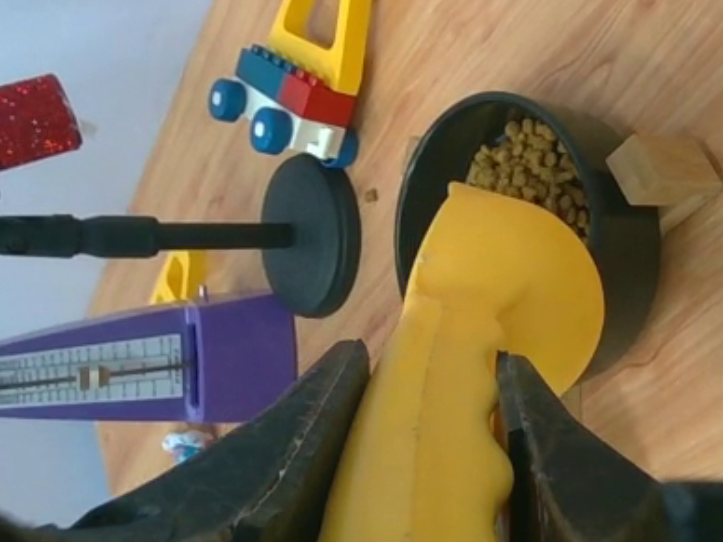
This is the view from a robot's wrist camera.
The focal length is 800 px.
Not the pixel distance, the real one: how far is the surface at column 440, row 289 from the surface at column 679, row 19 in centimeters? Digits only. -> 19.9
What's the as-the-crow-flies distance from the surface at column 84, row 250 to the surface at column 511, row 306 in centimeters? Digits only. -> 34.3
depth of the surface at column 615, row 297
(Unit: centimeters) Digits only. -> 28.1
